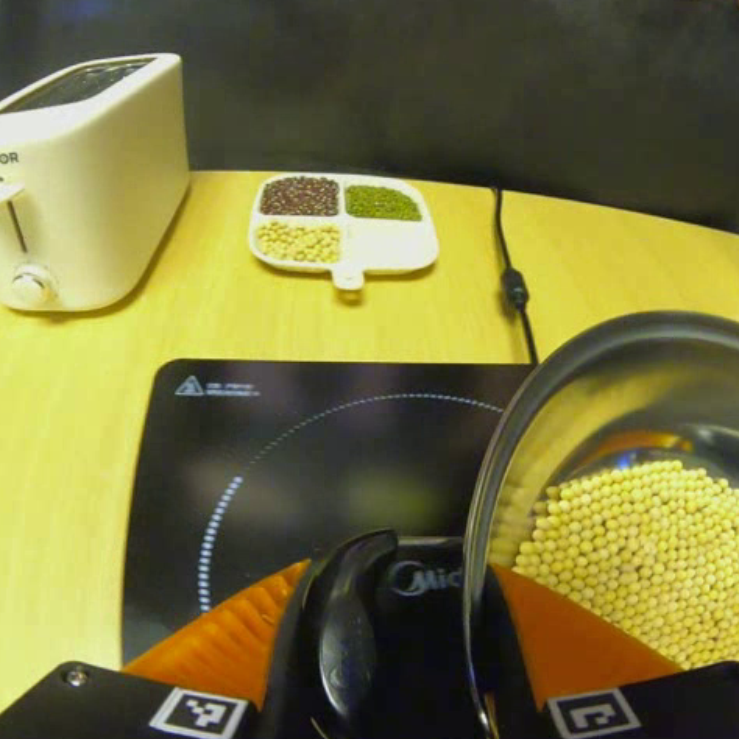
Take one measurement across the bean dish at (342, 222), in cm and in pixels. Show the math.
Actual span ≈ 15.7 cm
Edge pixels: (250, 233), (435, 233)
Apparent span = 435 − 250 = 185 px
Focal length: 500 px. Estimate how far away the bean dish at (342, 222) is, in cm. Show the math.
Depth = focal length × actual span / apparent span = 500 × 15.7 / 185 = 42.4 cm
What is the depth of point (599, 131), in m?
0.47
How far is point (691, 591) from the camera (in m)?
0.18
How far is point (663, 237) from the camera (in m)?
0.53
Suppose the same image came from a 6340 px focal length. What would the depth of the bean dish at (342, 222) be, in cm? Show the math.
Depth = focal length × actual span / apparent span = 6340 × 15.7 / 185 = 538.0 cm
